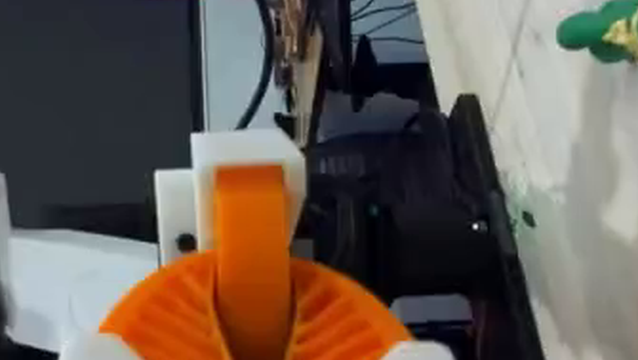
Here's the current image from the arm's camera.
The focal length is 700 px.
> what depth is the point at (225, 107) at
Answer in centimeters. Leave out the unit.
176.8
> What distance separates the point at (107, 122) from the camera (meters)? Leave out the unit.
1.714
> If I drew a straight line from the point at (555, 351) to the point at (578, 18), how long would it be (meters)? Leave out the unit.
0.180
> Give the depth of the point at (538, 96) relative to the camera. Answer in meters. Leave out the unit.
0.395
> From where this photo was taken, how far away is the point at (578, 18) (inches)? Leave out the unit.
11.8
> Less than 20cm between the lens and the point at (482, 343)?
no
